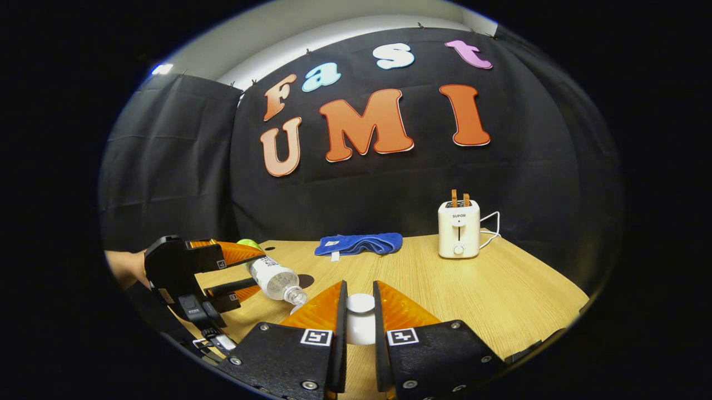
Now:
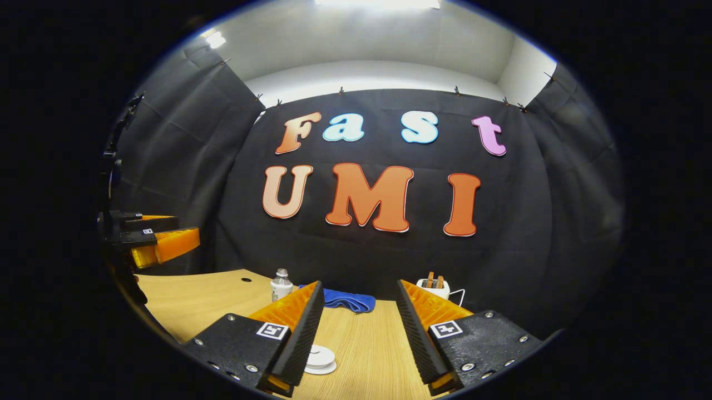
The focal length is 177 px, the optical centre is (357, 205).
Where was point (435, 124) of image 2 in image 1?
[408, 51]
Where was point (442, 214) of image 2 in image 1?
[446, 124]
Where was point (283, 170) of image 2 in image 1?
[275, 131]
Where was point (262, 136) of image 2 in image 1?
[248, 113]
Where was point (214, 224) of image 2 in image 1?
[231, 206]
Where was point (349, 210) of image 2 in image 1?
[346, 143]
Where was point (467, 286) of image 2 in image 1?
[501, 207]
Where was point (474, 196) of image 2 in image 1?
[475, 104]
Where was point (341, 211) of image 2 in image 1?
[339, 146]
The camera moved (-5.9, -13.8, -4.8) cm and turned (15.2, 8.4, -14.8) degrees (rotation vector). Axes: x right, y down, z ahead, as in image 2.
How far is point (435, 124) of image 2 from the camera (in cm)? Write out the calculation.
Same point in image 1: (408, 51)
Lens distortion: too large to triangulate
Depth ≈ 81.9 cm
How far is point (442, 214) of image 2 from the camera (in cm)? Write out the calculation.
Same point in image 1: (446, 124)
Lens distortion: too large to triangulate
Depth ≈ 67.6 cm
